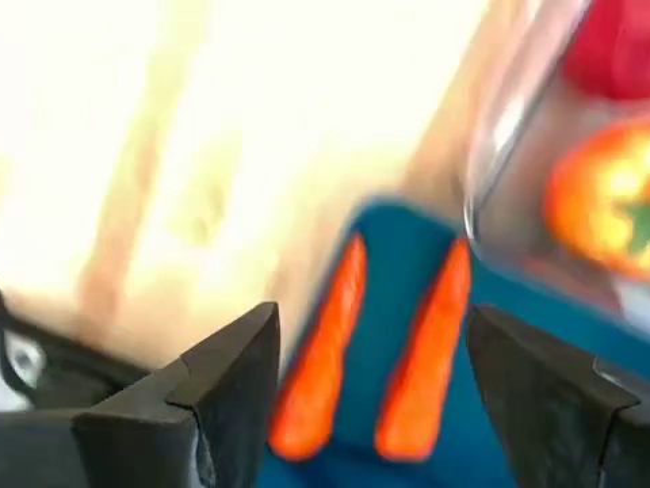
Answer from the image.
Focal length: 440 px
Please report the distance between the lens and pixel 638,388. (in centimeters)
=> 6.2 cm
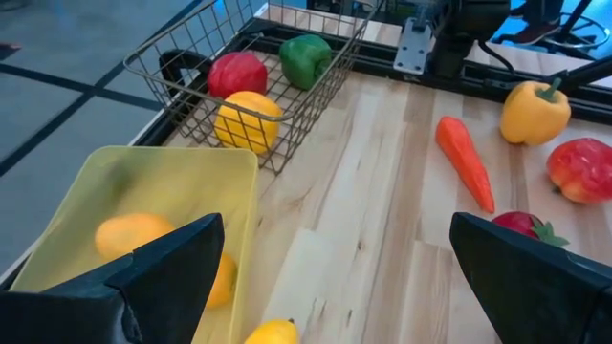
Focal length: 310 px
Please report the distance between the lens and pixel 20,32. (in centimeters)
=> 224.3 cm
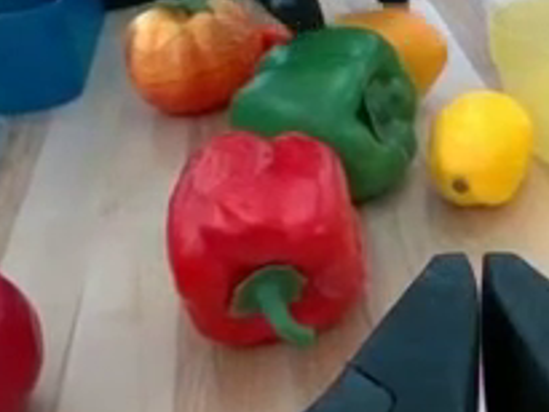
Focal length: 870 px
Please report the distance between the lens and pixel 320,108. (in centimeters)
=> 37.9 cm
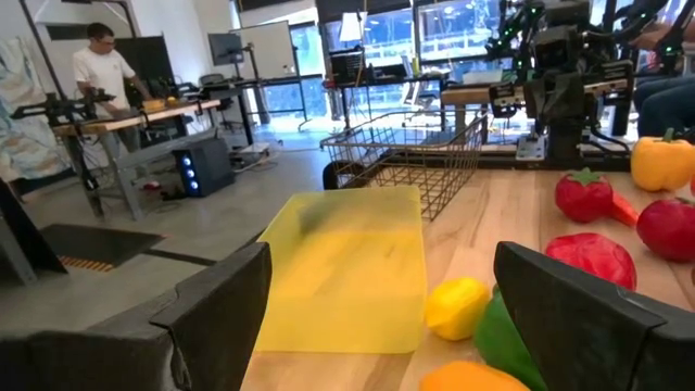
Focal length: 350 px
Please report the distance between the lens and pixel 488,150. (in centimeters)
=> 77.9 cm
